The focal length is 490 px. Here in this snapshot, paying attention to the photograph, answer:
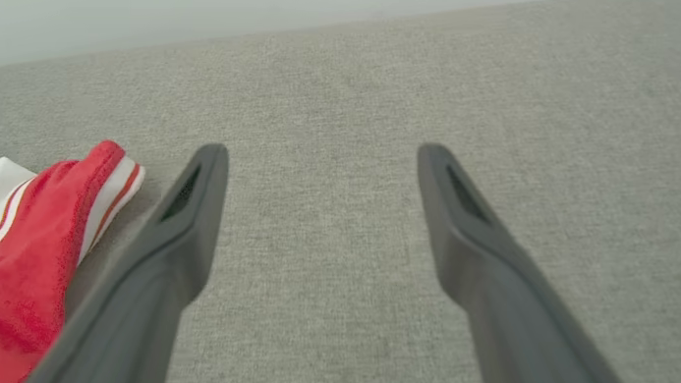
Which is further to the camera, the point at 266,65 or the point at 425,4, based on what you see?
the point at 425,4

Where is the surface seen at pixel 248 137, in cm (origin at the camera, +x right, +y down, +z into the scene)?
(-5.8, -3.4, 29.8)

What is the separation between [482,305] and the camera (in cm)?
7.9

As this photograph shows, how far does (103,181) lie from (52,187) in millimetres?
31

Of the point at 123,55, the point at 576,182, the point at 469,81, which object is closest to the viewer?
the point at 576,182

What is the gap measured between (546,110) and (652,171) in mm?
65

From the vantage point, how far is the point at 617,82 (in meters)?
0.304

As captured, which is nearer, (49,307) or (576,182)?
(49,307)

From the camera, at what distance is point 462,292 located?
0.086 meters

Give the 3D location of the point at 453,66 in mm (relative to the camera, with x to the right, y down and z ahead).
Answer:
(79, -88, 331)

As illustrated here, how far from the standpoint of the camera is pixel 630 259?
224 millimetres

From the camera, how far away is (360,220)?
24.8 cm

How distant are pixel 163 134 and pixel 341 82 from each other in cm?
12.5

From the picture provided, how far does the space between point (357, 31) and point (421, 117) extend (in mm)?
136

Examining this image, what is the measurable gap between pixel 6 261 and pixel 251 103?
0.552ft

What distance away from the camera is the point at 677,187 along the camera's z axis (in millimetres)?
246

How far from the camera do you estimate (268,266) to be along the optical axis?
9.31 inches

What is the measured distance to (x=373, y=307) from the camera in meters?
0.220

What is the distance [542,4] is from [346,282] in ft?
1.006

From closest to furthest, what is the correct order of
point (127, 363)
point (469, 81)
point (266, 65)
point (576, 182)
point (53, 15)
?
1. point (127, 363)
2. point (576, 182)
3. point (469, 81)
4. point (266, 65)
5. point (53, 15)

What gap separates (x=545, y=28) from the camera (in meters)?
0.357

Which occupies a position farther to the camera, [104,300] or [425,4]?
[425,4]

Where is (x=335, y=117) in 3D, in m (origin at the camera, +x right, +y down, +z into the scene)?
(-0.003, -0.048, 0.304)
